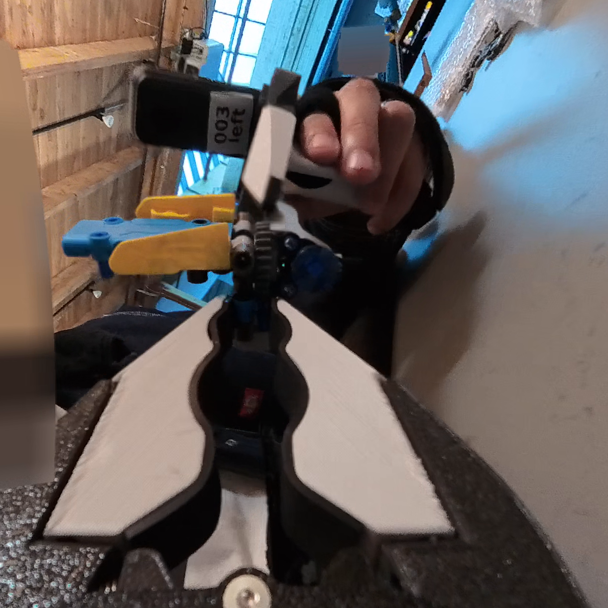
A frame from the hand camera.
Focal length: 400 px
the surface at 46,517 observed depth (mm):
57
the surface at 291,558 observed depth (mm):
242
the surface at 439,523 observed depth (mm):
65
